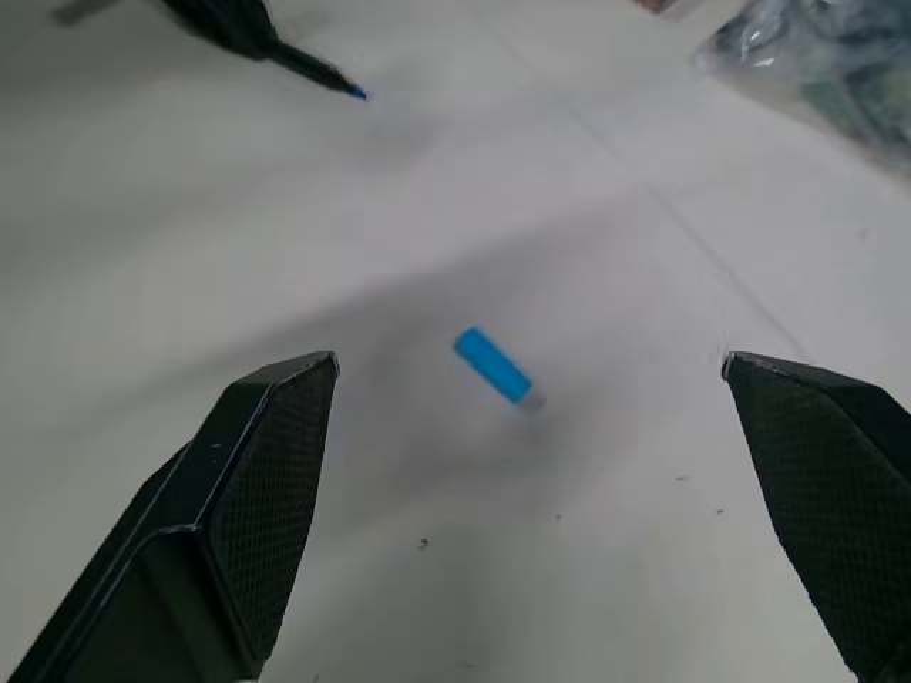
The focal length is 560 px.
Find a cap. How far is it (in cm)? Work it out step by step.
Position in the image: (494, 364)
Edge pixels: (460, 334), (535, 406)
Apparent size = sqrt((535 - 460)**2 + (406 - 334)**2) = 104 px
Real size ~ 4.2 cm
Distance = focal length * real size / apparent size = 560 * 4.2 / 104 = 22.6 cm
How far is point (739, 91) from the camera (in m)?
0.393
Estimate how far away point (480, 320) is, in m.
0.244
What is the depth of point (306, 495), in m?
0.087
